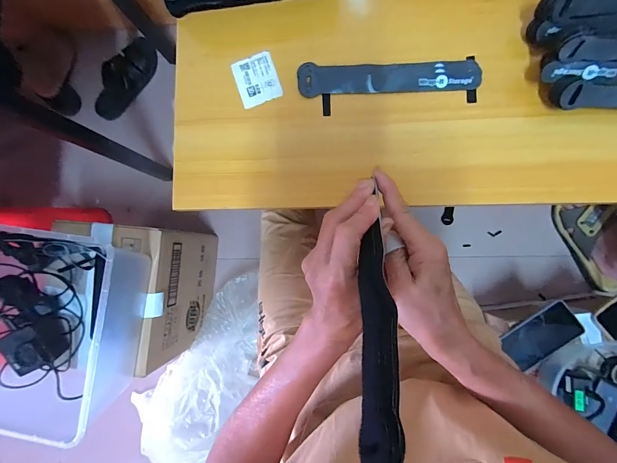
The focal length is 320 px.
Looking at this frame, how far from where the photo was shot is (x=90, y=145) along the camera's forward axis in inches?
25.18

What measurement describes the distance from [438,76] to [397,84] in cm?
4.5

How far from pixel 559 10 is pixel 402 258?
0.997 ft

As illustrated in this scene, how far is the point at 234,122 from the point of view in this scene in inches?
14.58

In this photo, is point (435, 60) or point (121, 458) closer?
point (435, 60)

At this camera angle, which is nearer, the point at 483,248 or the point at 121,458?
the point at 483,248

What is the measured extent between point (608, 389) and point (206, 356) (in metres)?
0.808

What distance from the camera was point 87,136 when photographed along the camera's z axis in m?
0.630

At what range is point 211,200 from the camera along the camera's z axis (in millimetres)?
368

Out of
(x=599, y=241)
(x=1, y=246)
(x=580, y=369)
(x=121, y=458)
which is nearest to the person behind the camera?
(x=1, y=246)

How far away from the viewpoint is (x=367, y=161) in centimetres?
36.0

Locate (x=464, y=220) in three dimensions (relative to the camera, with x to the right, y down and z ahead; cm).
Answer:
(40.6, -3.0, 82.1)

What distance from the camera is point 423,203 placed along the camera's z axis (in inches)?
13.75

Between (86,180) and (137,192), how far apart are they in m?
0.141

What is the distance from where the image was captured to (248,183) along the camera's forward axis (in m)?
0.368

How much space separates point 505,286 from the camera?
0.796 m

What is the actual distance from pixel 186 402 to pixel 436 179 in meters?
0.811

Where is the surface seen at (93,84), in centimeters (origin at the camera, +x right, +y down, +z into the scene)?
(-67.7, -46.4, 99.3)

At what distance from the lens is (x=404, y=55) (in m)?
0.357

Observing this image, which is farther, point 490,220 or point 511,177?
point 490,220

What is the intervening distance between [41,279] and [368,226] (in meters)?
0.691

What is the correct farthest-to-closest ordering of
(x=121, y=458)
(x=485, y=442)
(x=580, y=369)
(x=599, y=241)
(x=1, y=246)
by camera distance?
1. (x=121, y=458)
2. (x=599, y=241)
3. (x=580, y=369)
4. (x=1, y=246)
5. (x=485, y=442)

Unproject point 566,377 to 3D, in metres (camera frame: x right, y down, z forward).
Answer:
(0.457, 0.259, 0.560)
